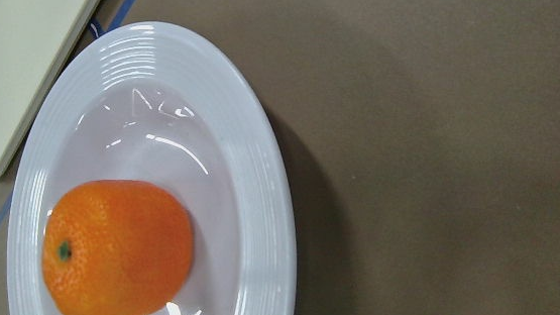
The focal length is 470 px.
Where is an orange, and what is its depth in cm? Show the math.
Location: (118, 243)
Edge pixels: (42, 251), (192, 251)
Size in pixels = 192 - 42 = 150 px
Actual size ≈ 6.8 cm
Distance = focal length × actual size / size in pixels = 470 × 6.8 / 150 = 21.3 cm
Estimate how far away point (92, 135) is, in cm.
27.6
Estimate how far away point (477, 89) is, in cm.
16.6
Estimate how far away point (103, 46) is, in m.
0.259
